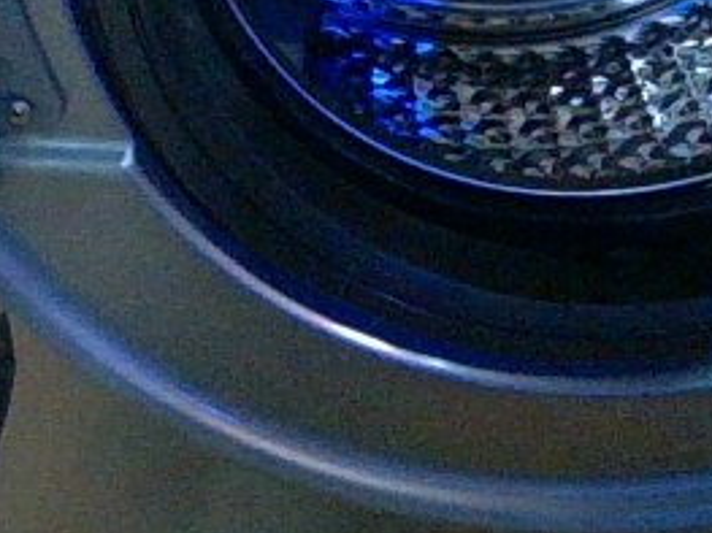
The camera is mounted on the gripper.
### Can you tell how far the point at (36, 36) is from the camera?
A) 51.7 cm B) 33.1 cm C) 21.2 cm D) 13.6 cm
B

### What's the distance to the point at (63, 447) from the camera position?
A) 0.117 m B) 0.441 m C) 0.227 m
B

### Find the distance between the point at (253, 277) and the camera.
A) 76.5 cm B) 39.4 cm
B

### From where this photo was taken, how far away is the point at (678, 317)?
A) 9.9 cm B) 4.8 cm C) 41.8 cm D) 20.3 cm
C

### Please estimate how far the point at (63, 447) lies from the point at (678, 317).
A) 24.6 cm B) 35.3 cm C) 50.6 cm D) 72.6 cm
A

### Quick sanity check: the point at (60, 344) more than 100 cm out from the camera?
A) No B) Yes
A

